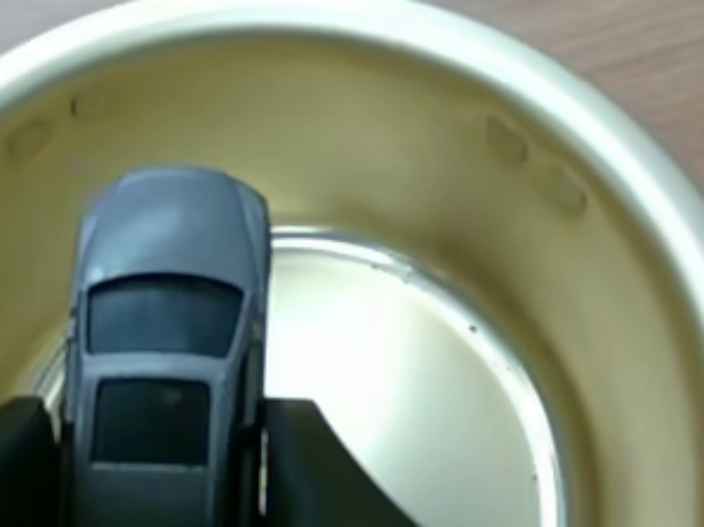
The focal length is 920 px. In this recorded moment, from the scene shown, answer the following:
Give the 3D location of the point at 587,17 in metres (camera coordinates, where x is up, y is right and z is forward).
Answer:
(0.069, 0.066, 0.258)

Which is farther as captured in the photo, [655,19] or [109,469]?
[655,19]

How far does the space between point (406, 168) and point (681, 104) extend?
0.091m

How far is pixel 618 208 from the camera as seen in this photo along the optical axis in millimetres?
157

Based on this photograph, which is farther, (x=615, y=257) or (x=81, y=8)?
(x=81, y=8)

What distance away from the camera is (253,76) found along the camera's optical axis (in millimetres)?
185

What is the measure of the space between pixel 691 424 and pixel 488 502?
0.198ft

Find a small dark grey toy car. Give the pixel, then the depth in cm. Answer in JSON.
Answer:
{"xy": [161, 415], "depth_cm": 10.6}

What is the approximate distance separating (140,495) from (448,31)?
0.342 ft

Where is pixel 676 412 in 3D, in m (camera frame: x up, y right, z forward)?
(-0.023, 0.050, 0.148)

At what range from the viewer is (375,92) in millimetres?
183

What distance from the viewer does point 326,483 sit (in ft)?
0.298

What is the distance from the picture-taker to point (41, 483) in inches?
4.18

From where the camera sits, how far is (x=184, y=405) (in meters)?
0.106

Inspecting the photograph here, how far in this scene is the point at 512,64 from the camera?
166 millimetres

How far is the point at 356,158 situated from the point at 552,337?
2.17 inches

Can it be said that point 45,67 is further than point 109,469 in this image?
Yes

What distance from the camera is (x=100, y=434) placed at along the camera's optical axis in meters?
0.106
